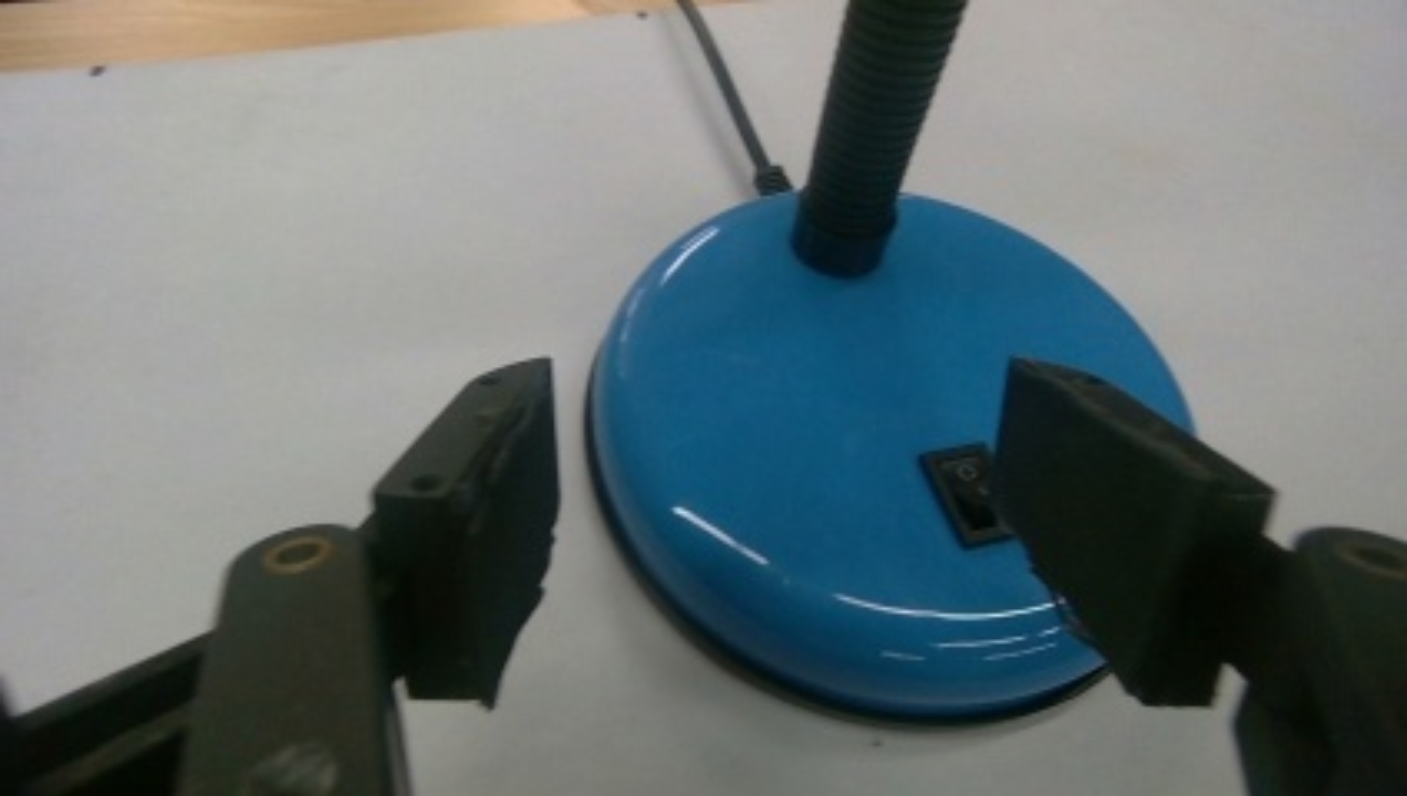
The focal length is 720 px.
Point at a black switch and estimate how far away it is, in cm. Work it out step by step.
Position in the image: (960, 465)
Opposite edges: (952, 450), (978, 546)
Size in pixels = sqrt((978 - 952)**2 + (546 - 450)**2) = 99 px
Physical size ~ 2.0 cm
Depth = focal length * physical size / size in pixels = 720 * 2.0 / 99 = 14.5 cm
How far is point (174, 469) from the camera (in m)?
0.164
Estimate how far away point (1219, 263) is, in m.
0.228
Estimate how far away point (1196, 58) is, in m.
0.311
